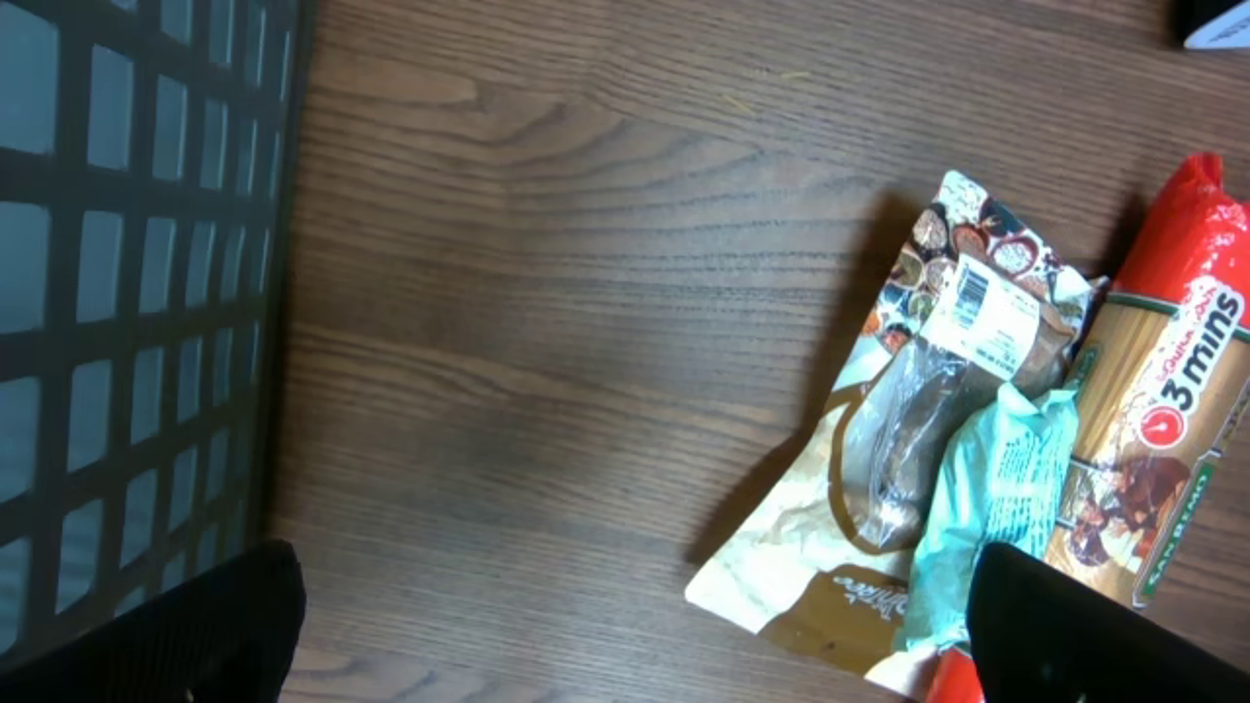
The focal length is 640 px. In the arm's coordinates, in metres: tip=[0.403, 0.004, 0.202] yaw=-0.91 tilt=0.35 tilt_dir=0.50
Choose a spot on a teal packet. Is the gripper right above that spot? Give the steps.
Teal packet: pixel (1008, 450)
Where the gripper would land: (599, 375)
Error right in the image ≈ 0.169 m
Error up in the image ≈ -0.022 m
Image right, in the arm's axes = (cos(yaw), sin(yaw)) = (cos(-0.91), sin(-0.91)) = (0.614, -0.790)
Image up, in the arm's axes = (-sin(yaw), cos(yaw)) = (0.790, 0.614)
Move = error right × image right + error up × image up = 0.169 × (0.614, -0.790) + (-0.022) × (0.790, 0.614) = (0.086, -0.147) m
Target = tip + move = (0.403, 0.004) + (0.086, -0.147) = (0.489, -0.143) m
Length of the move = √(0.086² + (-0.147)²) = 0.170 m
Lined up (within 0.02 m)? 0.170 ≥ 0.02, so no
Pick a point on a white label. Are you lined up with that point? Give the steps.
White label: pixel (983, 321)
Where the gripper would land: (599, 375)
Error right in the image ≈ 0.162 m
Error up in the image ≈ 0.030 m
Image right, in the arm's axes = (cos(yaw), sin(yaw)) = (cos(-0.91), sin(-0.91)) = (0.614, -0.790)
Image up, in the arm's axes = (-sin(yaw), cos(yaw)) = (0.790, 0.614)
Move = error right × image right + error up × image up = 0.162 × (0.614, -0.790) + 0.030 × (0.790, 0.614) = (0.123, -0.110) m
Target = tip + move = (0.403, 0.004) + (0.123, -0.110) = (0.526, -0.106) m
Length of the move = √(0.123² + (-0.110)²) = 0.165 m
Lined up (within 0.02 m)? 0.165 ≥ 0.02, so no
